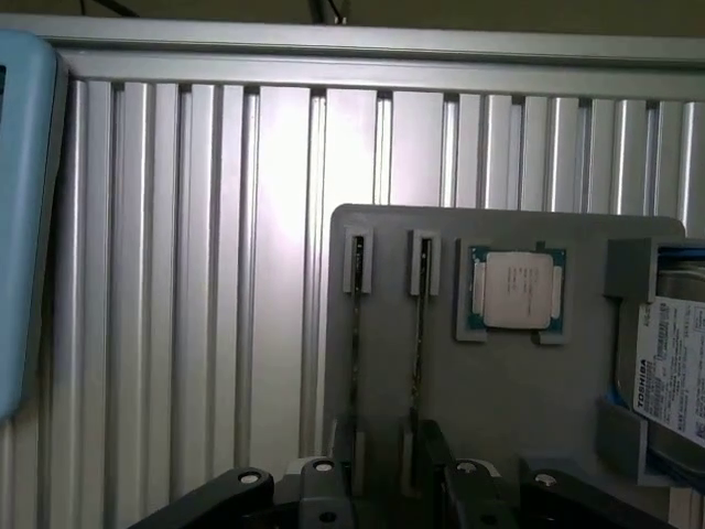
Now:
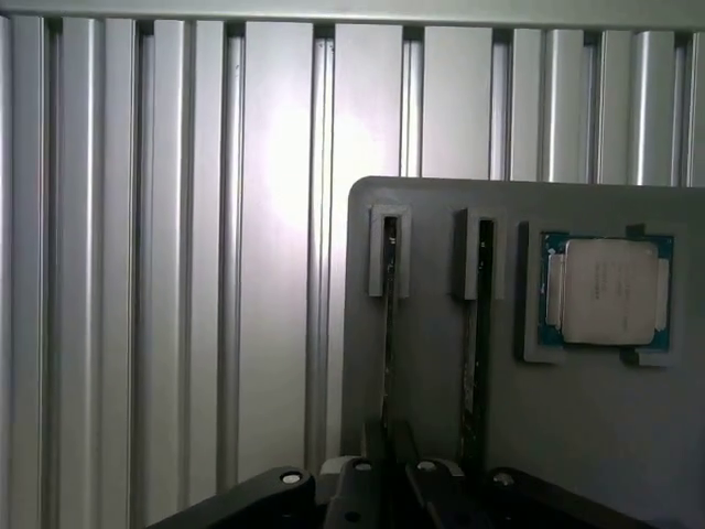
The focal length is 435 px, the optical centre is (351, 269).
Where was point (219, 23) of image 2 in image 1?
[240, 87]
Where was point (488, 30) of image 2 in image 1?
[440, 94]
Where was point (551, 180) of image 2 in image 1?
[484, 206]
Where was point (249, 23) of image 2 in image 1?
[262, 87]
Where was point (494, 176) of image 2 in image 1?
[443, 200]
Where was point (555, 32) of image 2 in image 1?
[491, 97]
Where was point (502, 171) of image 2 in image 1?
[450, 196]
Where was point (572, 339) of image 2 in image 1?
[490, 324]
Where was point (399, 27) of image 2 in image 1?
[374, 91]
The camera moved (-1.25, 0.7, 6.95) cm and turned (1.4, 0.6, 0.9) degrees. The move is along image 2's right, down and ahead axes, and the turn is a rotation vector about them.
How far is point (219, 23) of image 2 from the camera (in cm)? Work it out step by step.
Same point in image 1: (240, 87)
Lens distortion: small
Corrected for the turn = (240, 87) rotated by (-1.4, -0.6, -0.9) degrees = (234, 101)
Shift in y = 101 - 23 = 78 px
Pixels from centre = 101 - 269 = -168 px
Depth = (focal length * move down - pixels from centre * move ahead) / shift = (435 * 0.7 - (-168) * 6.95) / 78 = (304.5 - (-1167.6)) / 78 = 1472.1 / 78 = 18.9 cm
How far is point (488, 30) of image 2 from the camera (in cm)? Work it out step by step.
Same point in image 1: (440, 94)
Lens distortion: small
Corrected for the turn = (440, 94) rotated by (-1.4, -0.6, -0.9) degrees = (432, 105)
Shift in y = 105 - 30 = 75 px
Pixels from centre = 105 - 269 = -164 px
Depth = (focal length * move down - pixels from centre * move ahead) / shift = (435 * 0.7 - (-164) * 6.95) / 75 = (304.5 - (-1139.8)) / 75 = 1444.3 / 75 = 19.3 cm
